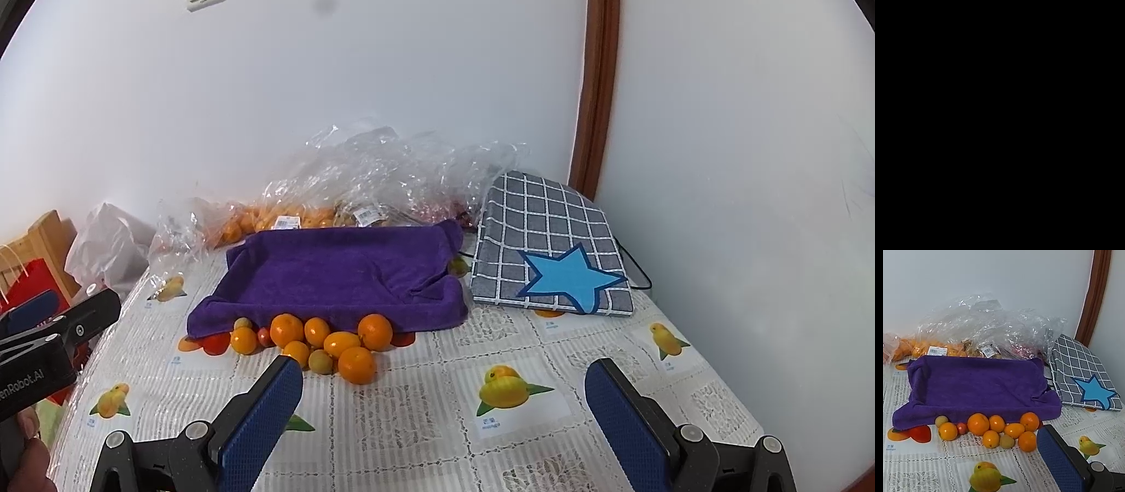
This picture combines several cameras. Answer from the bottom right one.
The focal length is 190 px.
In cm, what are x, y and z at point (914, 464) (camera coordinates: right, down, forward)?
(-13.9, 15.7, 26.4)

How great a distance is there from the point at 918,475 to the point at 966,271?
57.3 centimetres

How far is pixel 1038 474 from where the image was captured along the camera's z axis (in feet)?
1.00

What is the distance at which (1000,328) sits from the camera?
24.65 inches

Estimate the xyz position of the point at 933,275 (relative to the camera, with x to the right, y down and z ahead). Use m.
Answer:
(-0.205, -0.302, 0.516)

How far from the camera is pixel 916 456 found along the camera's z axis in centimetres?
27.8

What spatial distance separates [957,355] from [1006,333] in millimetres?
188

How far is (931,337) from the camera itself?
56.0 cm

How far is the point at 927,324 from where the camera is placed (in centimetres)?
55.7

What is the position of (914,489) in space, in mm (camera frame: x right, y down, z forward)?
(-123, 180, 226)

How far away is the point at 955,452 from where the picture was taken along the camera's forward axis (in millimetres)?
310

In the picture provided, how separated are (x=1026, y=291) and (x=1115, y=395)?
470 millimetres

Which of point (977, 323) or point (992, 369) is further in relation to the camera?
point (977, 323)

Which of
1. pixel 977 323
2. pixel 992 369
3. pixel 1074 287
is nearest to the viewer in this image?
pixel 992 369

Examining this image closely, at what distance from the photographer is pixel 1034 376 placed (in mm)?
555

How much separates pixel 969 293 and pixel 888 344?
31.0 centimetres

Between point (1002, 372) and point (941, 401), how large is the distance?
212 millimetres

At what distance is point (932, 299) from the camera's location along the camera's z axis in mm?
556

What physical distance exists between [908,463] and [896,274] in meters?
0.53

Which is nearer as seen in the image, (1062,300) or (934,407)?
(934,407)

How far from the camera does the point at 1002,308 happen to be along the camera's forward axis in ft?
2.19

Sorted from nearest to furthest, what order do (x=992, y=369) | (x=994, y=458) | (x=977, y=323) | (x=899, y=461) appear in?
(x=899, y=461) → (x=994, y=458) → (x=992, y=369) → (x=977, y=323)

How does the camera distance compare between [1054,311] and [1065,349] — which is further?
[1054,311]
